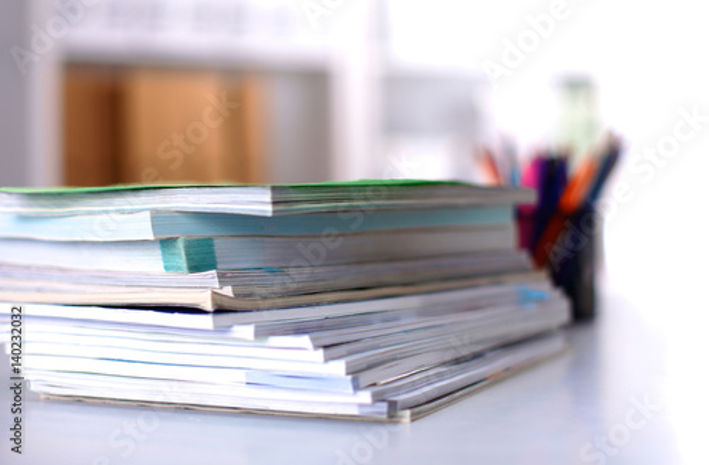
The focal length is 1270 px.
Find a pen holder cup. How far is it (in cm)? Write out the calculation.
Location: (577, 261)
Opposite edges: (577, 321), (580, 209)
Apparent size = √((580 − 577)² + (321 − 209)²) = 112 px
True size ≈ 9.8 cm
Depth = focal length × true size ÷ apparent size = 1270 × 9.8 ÷ 112 = 111.1 cm
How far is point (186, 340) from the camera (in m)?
0.737
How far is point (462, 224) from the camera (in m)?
0.866
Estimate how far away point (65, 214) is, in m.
0.772
